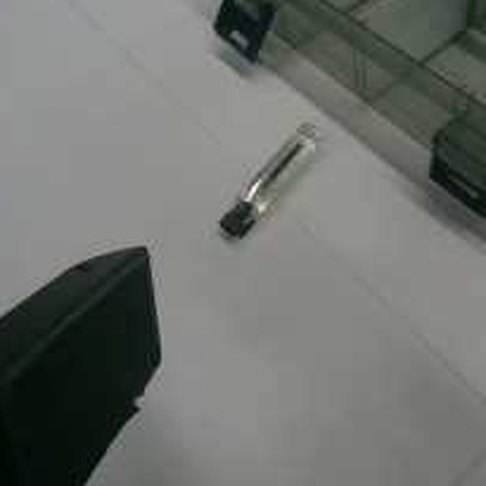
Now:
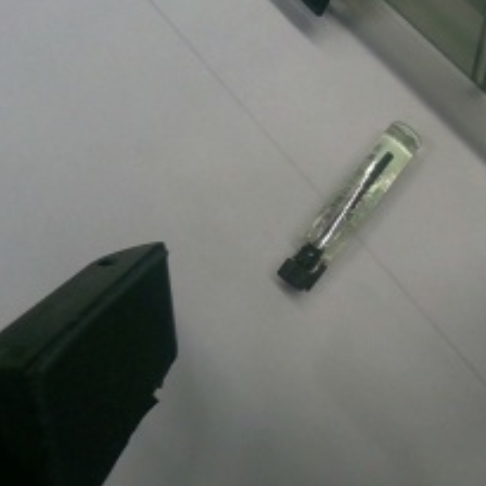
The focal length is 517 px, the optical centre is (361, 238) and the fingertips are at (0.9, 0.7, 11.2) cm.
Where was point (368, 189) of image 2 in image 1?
[284, 167]
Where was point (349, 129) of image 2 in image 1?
[273, 133]
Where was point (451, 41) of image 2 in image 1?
[345, 75]
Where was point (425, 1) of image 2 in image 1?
[329, 52]
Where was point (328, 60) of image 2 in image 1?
[259, 92]
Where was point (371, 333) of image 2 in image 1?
[287, 262]
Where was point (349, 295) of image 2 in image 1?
[272, 238]
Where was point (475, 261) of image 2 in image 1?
[361, 211]
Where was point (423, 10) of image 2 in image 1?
[327, 58]
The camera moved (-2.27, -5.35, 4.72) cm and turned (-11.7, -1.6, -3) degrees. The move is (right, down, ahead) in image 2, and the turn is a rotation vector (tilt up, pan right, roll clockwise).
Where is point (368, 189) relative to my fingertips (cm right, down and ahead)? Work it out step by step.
In image 1: (284, 167)
Lens distortion: small
With the camera's turn undone = (284, 167) rotated by (11.7, 1.6, 3) degrees = (302, 51)
Disparity in y = 51 - 189 = -138 px
Pixels from centre = 51 - 238 = -187 px
Depth = (focal length * move down - pixels from centre * move ahead) / disparity = (517 * (-5.35) - (-187) * 4.72) / (-138) = (-2765.95 - (-882.64)) / (-138) = -1883.31 / (-138) = 13.6 cm
Right of the camera = (x - centre x) * depth / focal length = (368 - 361) * 13.6 / 517 = 0.2 cm
Down from the camera = (y - centre y) * depth / focal length = (189 - 238) * 13.6 / 517 = -1.3 cm
Offset = (right, down, depth) - fingertips = (0.2, -1.3, 13.6) - (0.9, 0.7, 11.2) = (-0.7, -2.0, 2.4) cm
Would closing now pinch that exact spot? no
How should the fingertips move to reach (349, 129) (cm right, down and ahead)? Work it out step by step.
In image 1: (273, 133)
Lens distortion: small
With the camera's turn undone = (273, 133) rotated by (11.7, 1.6, 3) degrees = (291, 13)
Disparity in y = 13 - 129 = -116 px
Pixels from centre = 13 - 238 = -225 px
Depth = (focal length * move down - pixels from centre * move ahead) / disparity = (517 * (-5.35) - (-225) * 4.72) / (-116) = (-2765.95 - (-1062)) / (-116) = -1703.95 / (-116) = 14.7 cm
Right of the camera = (x - centre x) * depth / focal length = (349 - 361) * 14.7 / 517 = -0.3 cm
Down from the camera = (y - centre y) * depth / focal length = (129 - 238) * 14.7 / 517 = -3.1 cm
Offset = (right, down, depth) - fingertips = (-0.3, -3.1, 14.7) - (0.9, 0.7, 11.2) = (-1.2, -3.8, 3.5) cm
Would closing now pinch that exact spot? no
